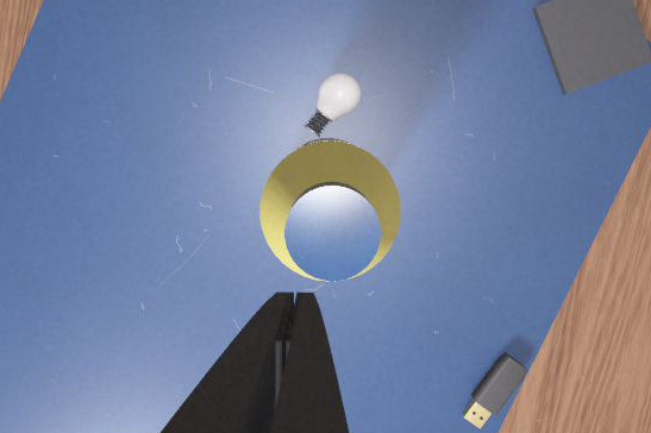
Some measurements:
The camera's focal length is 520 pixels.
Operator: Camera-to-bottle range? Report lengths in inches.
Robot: 6.3in
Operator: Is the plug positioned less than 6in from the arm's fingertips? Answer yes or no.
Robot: no
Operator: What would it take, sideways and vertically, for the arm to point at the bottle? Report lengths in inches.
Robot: right: 0.4in and up: 1.1in
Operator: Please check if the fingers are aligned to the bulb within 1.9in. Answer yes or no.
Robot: no
